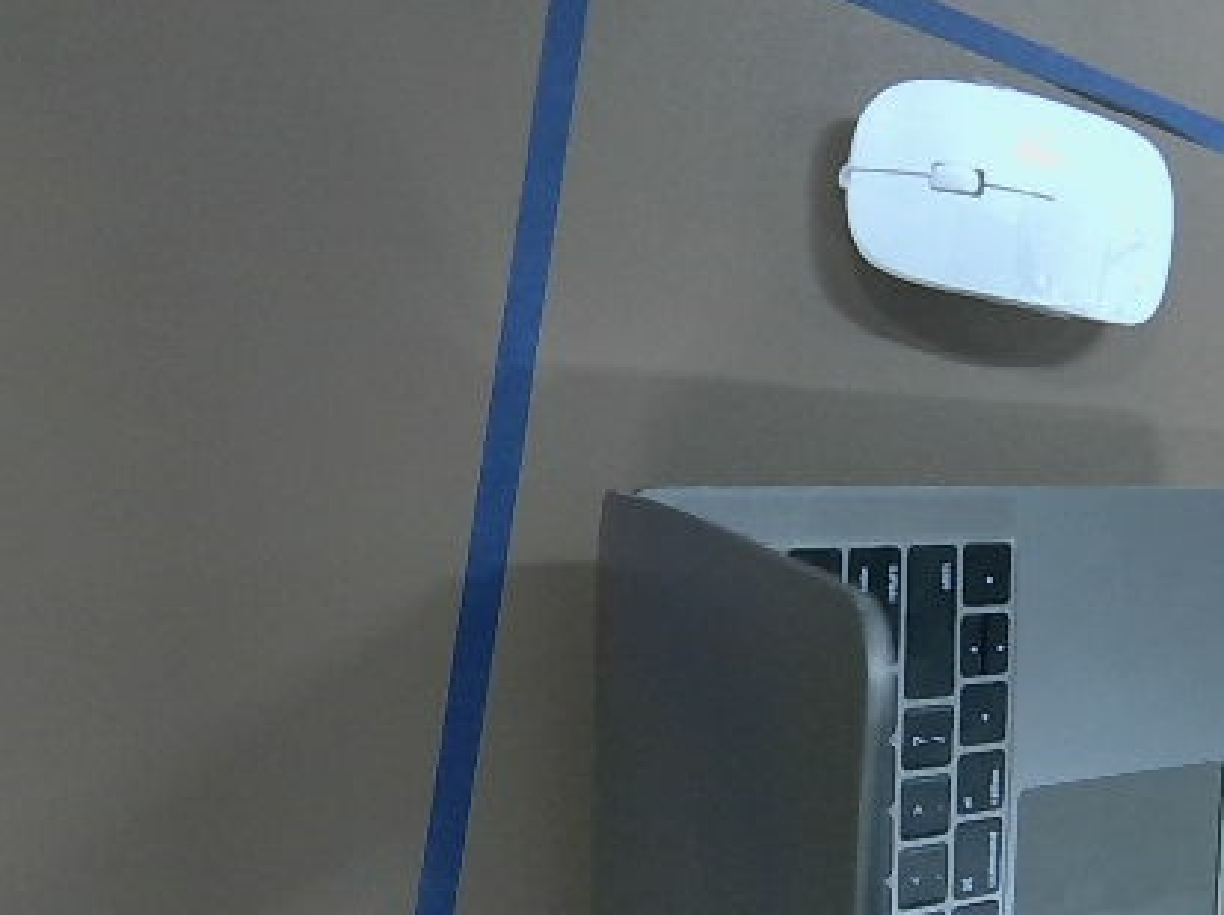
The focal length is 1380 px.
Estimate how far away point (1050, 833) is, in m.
0.352
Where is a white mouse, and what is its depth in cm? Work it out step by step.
Location: (988, 190)
Opposite edges: (987, 299), (1032, 96)
Apparent span = √((1032 − 987)² + (299 − 96)²) = 208 px
True span ≈ 5.8 cm
Depth = focal length × true span ÷ apparent span = 1380 × 5.8 ÷ 208 = 38.5 cm
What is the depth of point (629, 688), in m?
0.316
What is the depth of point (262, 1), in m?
0.311
